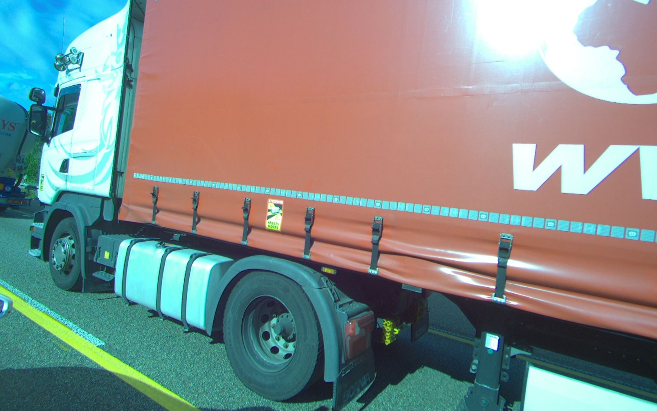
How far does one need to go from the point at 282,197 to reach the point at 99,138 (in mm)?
3082

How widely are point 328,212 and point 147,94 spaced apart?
2435 millimetres

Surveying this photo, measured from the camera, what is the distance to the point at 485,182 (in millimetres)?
2349

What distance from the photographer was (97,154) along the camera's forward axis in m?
4.24

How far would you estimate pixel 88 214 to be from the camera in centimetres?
432

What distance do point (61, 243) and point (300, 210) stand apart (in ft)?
12.0

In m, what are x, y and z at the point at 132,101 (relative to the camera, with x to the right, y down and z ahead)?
(-2.49, -1.37, 4.27)

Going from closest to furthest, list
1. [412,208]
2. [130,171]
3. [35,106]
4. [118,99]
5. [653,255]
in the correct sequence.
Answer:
[653,255] < [412,208] < [118,99] < [130,171] < [35,106]

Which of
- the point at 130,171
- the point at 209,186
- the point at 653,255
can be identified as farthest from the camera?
the point at 130,171

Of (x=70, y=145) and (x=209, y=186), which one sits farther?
(x=70, y=145)

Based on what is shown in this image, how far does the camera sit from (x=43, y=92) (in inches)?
187

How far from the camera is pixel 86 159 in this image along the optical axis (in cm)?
438

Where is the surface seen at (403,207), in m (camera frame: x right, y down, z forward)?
(0.52, -0.05, 2.37)

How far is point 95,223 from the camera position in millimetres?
4242

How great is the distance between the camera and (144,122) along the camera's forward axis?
441cm

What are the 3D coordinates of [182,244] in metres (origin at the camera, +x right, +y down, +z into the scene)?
(-1.65, 0.32, 3.78)

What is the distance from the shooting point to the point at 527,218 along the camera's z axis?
183cm

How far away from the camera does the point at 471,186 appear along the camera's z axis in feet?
7.79

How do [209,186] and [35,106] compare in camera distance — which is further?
[35,106]

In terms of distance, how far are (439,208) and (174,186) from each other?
2831 millimetres

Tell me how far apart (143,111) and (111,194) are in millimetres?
1193

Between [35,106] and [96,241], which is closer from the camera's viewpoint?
[96,241]

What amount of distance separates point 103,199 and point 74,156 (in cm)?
86
